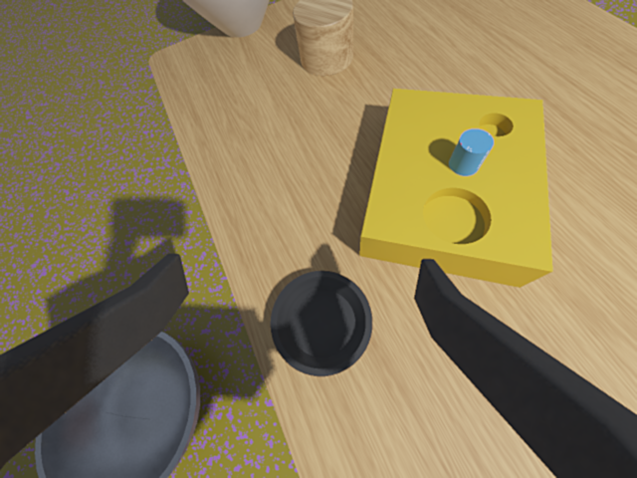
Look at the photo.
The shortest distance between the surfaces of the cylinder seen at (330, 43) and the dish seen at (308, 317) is 20.3 cm.
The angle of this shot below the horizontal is 65°.
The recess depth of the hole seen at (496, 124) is 1.0 cm.
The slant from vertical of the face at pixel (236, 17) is 33°.
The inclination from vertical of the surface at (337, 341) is 90°.
